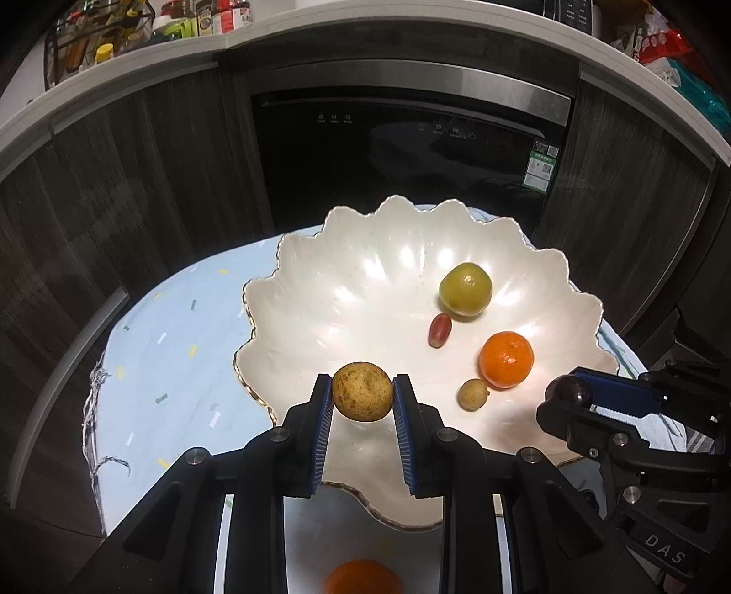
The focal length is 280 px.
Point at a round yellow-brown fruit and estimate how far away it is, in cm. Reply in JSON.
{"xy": [361, 386], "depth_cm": 10.6}
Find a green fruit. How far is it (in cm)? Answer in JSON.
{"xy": [465, 289], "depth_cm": 22.1}
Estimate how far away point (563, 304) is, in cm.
20.7
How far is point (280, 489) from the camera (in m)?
0.062
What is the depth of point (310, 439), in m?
0.078
